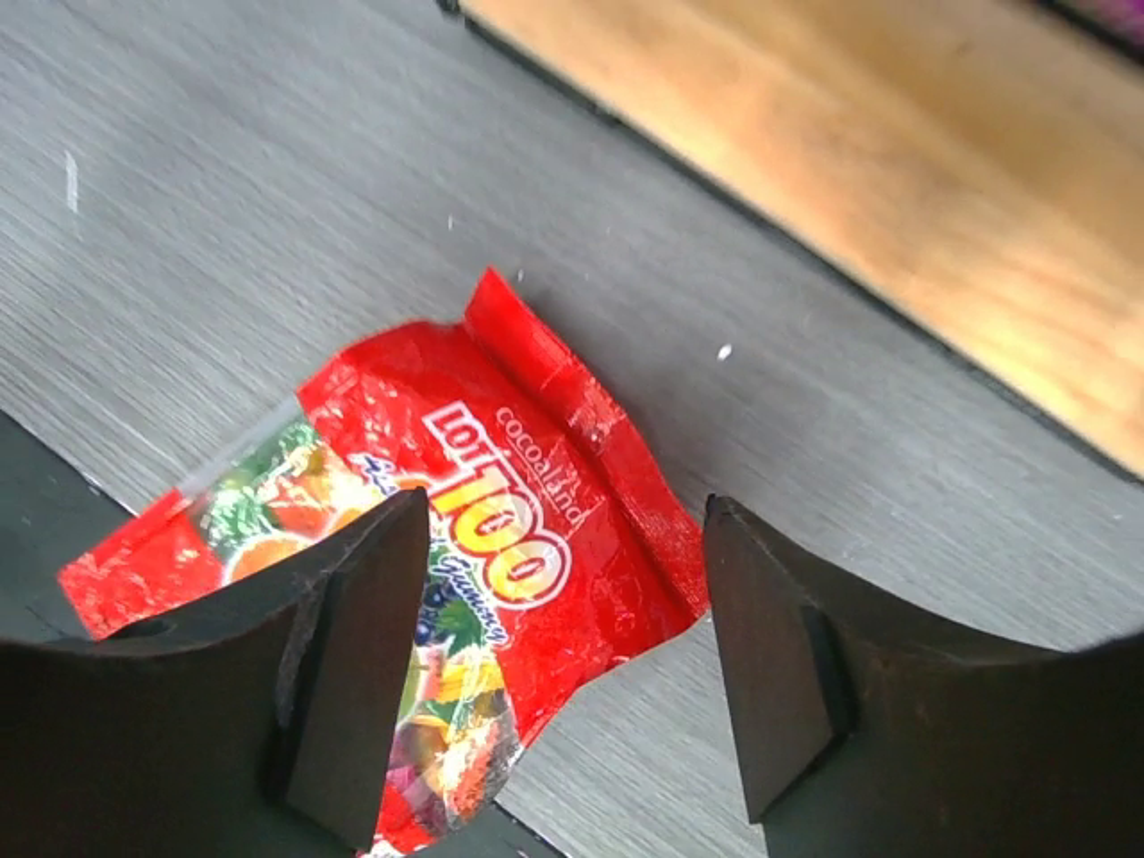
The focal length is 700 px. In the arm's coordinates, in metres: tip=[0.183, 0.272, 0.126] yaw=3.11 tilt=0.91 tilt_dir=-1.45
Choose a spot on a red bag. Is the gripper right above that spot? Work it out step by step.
Red bag: pixel (565, 563)
Going straight down, the gripper lands at: (605, 492)
Gap right in the image ≈ -0.011 m
Gap up in the image ≈ -0.021 m
Image right, in the arm's axes = (cos(yaw), sin(yaw)) = (cos(3.11), sin(3.11)) = (-1.000, 0.032)
Image up, in the arm's axes = (-sin(yaw), cos(yaw)) = (-0.032, -1.000)
Move = gap right × image right + gap up × image up = -0.011 × (-1.000, 0.032) + (-0.021) × (-0.032, -1.000) = (0.012, 0.021) m
Target = tip + move = (0.183, 0.272) + (0.012, 0.021) = (0.195, 0.293) m
Distance to move = √(0.012² + 0.021²) = 0.024 m
Lined up (within 0.02 m)? 0.024 ≥ 0.02, so no
